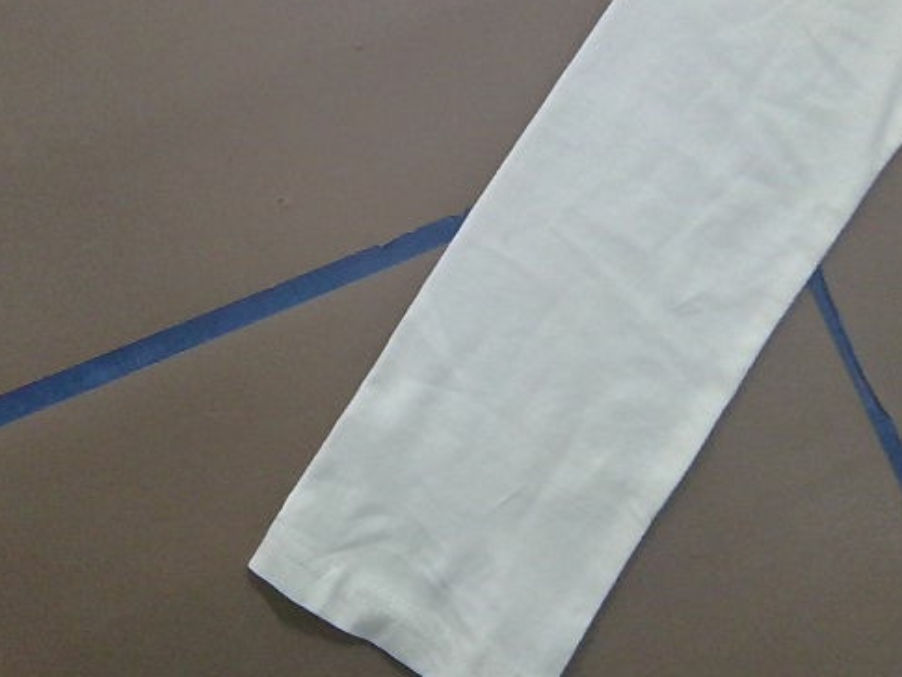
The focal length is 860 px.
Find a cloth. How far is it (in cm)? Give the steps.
Pixel: (555, 378)
Edges: (516, 147), (768, 331)
Span in pixels = sqrt((768 - 516)^2 + (331 - 147)^2) = 312 px
Actual span: about 12.8 cm
Distance = focal length * actual span / span in pixels = 860 * 12.8 / 312 = 35.3 cm
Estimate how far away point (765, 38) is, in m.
0.372
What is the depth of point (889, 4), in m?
0.387
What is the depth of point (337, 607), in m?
0.309
